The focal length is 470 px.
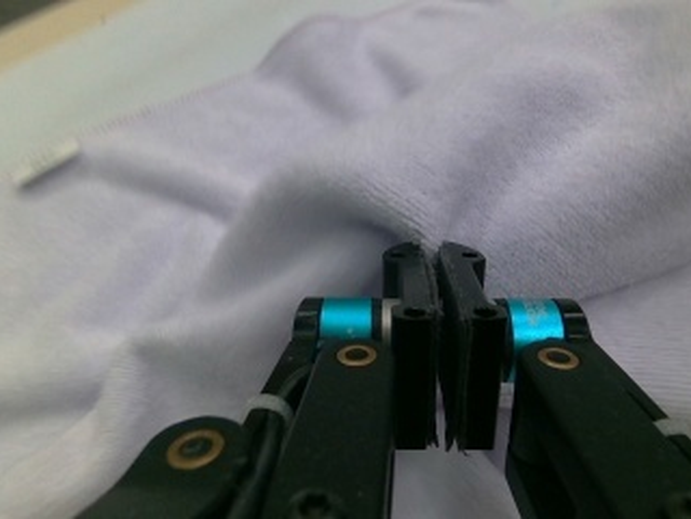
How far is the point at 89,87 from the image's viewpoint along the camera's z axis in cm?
25.9

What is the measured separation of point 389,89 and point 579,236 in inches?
6.25

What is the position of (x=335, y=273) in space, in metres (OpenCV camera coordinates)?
(-0.002, 0.004, 0.124)

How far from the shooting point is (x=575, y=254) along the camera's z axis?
0.121 meters

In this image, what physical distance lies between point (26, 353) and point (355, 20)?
248mm

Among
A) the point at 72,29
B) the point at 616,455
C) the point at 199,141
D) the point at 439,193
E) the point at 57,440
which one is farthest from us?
the point at 72,29

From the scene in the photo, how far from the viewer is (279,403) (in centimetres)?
6.9

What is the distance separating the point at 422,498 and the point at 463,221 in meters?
0.079

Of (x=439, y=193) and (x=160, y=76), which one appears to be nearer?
(x=439, y=193)

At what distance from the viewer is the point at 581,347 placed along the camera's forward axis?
7.5 centimetres

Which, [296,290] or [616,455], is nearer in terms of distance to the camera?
[616,455]

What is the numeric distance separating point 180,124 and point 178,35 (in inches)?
3.43

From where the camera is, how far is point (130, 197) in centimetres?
21.1

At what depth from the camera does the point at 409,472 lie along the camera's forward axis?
5.18 inches

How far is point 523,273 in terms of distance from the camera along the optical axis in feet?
0.393

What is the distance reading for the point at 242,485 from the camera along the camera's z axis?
0.175 feet

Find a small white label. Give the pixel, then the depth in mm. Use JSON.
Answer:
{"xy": [44, 165], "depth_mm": 225}

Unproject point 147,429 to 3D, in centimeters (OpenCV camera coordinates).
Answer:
(-5.4, 4.6, 13.2)

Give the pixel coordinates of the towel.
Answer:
(532,139)
